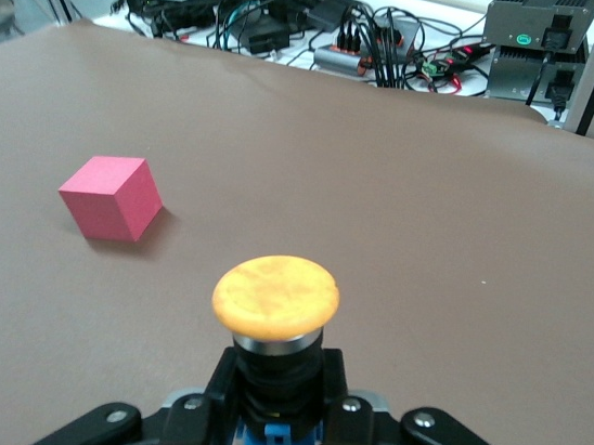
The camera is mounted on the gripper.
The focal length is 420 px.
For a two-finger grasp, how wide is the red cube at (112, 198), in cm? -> 8.0 cm
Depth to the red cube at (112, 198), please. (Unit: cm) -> 37.0 cm
